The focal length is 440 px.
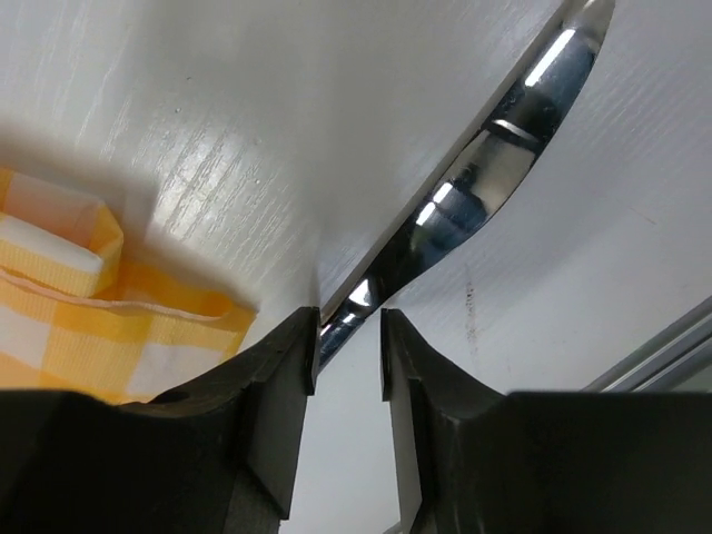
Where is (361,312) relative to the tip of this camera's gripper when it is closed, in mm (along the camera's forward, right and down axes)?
(7, 4, -2)

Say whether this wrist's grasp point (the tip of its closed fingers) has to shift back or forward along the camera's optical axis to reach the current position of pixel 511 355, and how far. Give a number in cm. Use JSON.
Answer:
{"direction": "forward", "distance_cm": 2.5}

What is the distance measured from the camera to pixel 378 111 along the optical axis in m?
0.118

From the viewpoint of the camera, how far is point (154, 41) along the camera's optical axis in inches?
4.12

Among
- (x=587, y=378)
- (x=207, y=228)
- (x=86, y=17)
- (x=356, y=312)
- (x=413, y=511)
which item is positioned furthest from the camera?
(x=587, y=378)

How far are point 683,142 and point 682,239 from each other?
3.7 cm

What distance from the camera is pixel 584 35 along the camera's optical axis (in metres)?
0.109

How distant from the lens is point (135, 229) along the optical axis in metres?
0.133

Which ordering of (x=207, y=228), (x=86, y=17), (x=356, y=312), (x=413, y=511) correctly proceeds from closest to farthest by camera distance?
(x=413, y=511) → (x=86, y=17) → (x=207, y=228) → (x=356, y=312)

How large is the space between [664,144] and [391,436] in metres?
0.155

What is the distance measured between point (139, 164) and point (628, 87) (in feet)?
0.449

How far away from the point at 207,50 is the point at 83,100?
35 mm

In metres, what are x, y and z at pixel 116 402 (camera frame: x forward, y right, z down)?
(0.149, -0.086, 0.048)

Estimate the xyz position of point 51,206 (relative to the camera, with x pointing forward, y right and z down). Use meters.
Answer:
(0.125, -0.091, -0.017)

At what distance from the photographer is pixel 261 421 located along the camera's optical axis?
8.5 centimetres

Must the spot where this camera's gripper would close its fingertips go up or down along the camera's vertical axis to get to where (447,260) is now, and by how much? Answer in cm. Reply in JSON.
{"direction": "up", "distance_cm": 2.0}

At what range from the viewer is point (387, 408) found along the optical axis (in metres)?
0.188

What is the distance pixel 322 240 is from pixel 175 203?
4.5 cm

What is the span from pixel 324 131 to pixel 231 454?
85mm

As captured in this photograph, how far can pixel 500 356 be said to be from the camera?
174 mm

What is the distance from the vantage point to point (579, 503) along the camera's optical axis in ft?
0.094

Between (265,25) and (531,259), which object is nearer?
(265,25)

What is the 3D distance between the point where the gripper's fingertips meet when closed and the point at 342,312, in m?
0.008

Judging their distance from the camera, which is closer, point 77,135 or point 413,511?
point 413,511

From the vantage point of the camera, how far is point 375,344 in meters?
0.166

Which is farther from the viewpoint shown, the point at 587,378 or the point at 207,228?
the point at 587,378

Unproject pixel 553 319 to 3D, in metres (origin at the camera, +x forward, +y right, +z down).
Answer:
(0.165, 0.071, 0.021)
